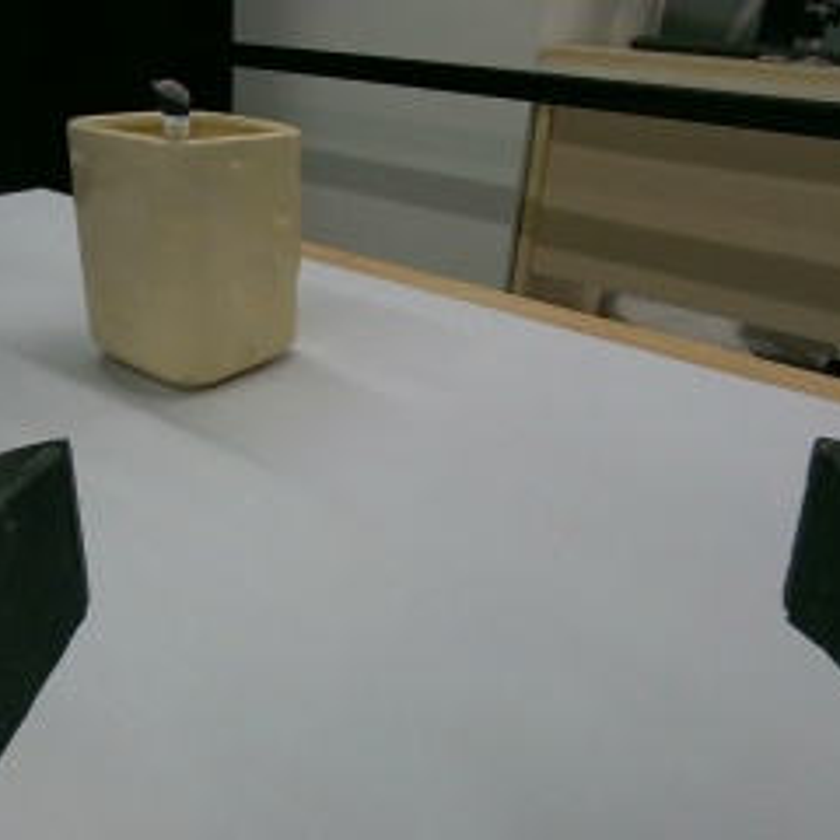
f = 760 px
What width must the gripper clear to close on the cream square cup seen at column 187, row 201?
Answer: Approximately 9.6 centimetres.
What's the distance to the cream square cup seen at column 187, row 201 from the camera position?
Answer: Approximately 30.0 centimetres.
